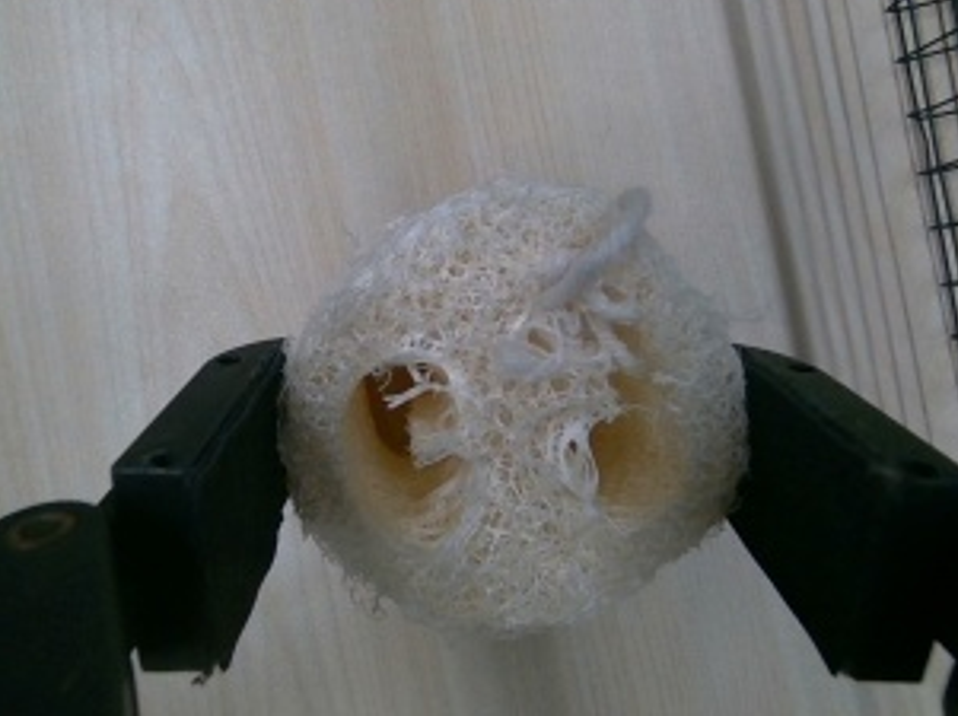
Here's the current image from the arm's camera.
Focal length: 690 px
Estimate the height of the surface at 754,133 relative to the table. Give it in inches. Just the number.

0.0

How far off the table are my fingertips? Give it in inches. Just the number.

2.1

